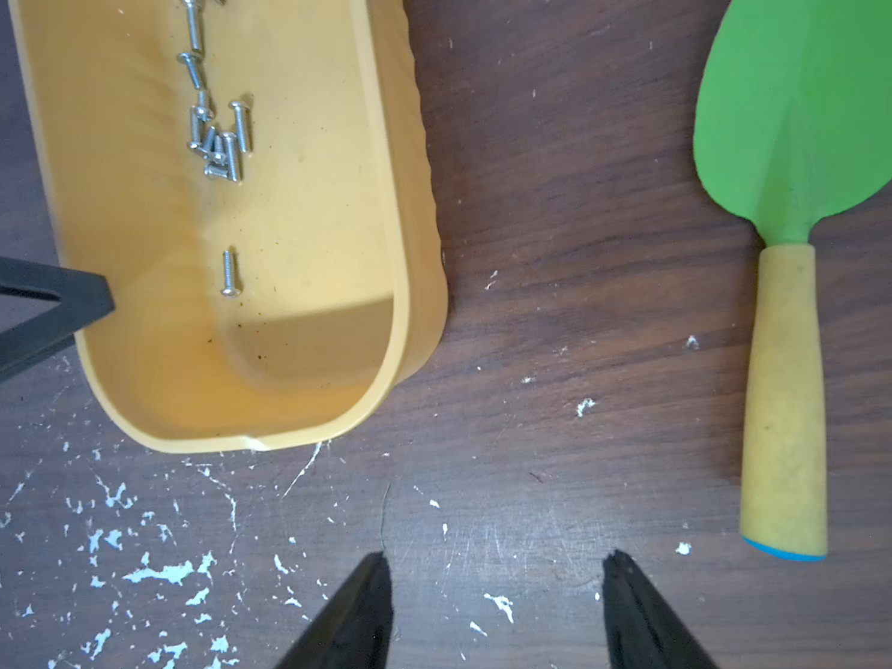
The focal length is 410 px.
Q: how far are the fingertips from the green trowel at pixel column 784, row 398 in cm?
11.6

